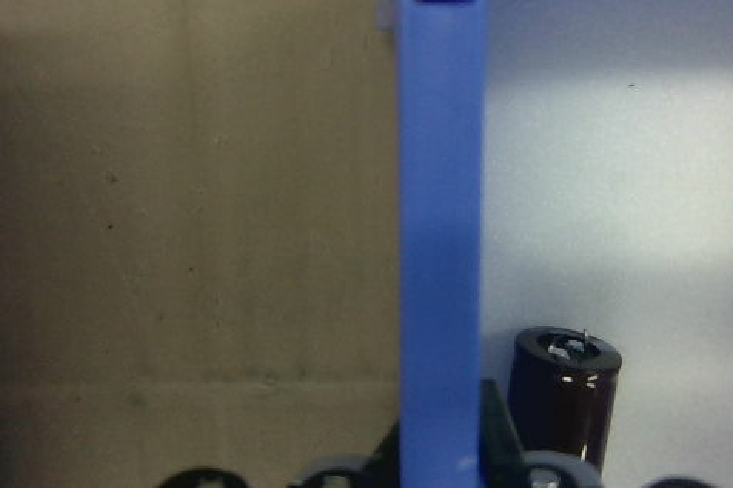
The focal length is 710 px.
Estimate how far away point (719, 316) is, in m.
0.215
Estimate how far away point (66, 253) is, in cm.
24.8
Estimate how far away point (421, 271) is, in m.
0.098
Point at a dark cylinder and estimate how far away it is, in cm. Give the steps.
Location: (564, 373)
Edge pixels: (510, 385), (613, 404)
Size in the image = sqrt((613 - 510)^2 + (404 - 385)^2) = 105 px
Real size ≈ 2.7 cm
Distance = focal length * real size / size in the image = 710 * 2.7 / 105 = 18.3 cm
